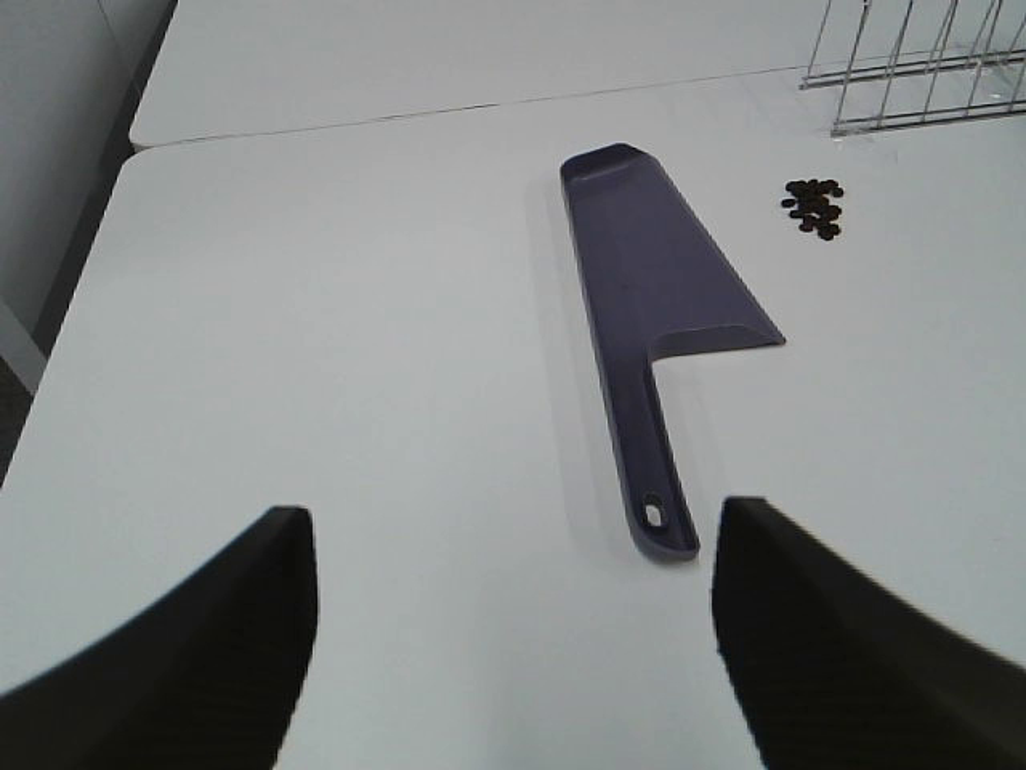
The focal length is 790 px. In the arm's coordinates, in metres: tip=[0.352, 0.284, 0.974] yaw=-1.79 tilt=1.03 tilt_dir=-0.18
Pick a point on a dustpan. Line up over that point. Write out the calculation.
Dustpan: pixel (664, 281)
Spot straight below the gripper: below the picture
Gap right in the picture: about 0.091 m
Gap up in the picture: about 0.303 m
Picture right, in the arm's axes = (cos(yaw), sin(yaw)) = (cos(-1.79), sin(-1.79)) = (-0.217, -0.976)
Picture up, in the arm's axes = (-sin(yaw), cos(yaw)) = (0.976, -0.217)
Move = gap right * picture right + gap up * picture up = 0.091 * (-0.217, -0.976) + 0.303 * (0.976, -0.217) = (0.276, -0.155) m
Target = tip + move = (0.352, 0.284) + (0.276, -0.155) = (0.628, 0.129) m
Distance to move = sqrt(0.276^2 + (-0.155)^2) = 0.317 m
Lined up before moving (within 0.02 m)? 0.317 >= 0.02, so no
